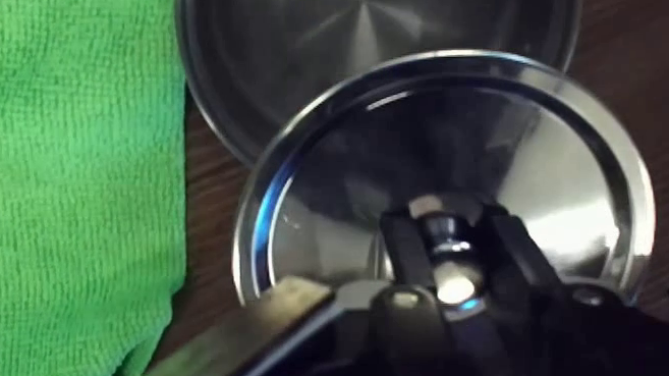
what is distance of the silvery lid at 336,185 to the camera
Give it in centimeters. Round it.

That's 18 centimeters.

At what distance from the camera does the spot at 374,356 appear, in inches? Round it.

Roughly 5 inches from the viewpoint.

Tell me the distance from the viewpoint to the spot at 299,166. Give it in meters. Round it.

Its depth is about 0.17 meters.

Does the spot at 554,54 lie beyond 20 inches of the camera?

No

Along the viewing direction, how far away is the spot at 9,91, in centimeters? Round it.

Roughly 20 centimeters.

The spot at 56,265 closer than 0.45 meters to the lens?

Yes

